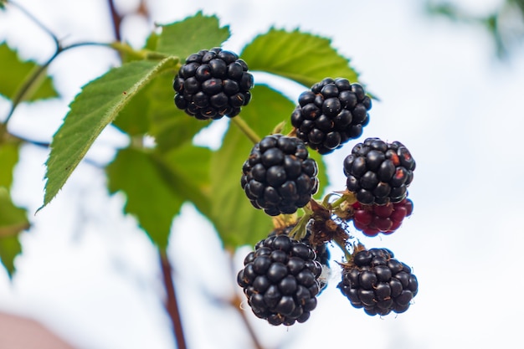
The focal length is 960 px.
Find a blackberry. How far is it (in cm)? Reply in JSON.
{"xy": [280, 280], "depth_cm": 21.4}
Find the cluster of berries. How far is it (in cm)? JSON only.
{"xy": [296, 183], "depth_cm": 21.0}
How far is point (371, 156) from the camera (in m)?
0.221
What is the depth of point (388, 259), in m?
0.228
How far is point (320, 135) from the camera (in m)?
0.225
